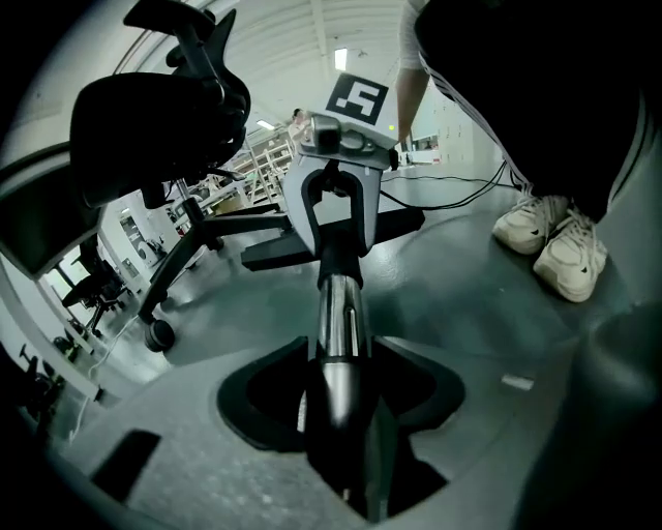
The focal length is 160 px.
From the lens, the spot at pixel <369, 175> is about 16cm away.
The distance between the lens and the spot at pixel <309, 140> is 15cm.
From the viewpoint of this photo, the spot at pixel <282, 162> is 544cm away.
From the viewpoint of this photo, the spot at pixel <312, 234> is 16cm away.
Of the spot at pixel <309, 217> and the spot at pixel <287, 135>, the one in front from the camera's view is the spot at pixel <309, 217>.
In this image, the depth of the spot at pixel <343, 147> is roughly 15cm.
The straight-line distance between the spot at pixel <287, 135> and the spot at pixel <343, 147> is 705cm.
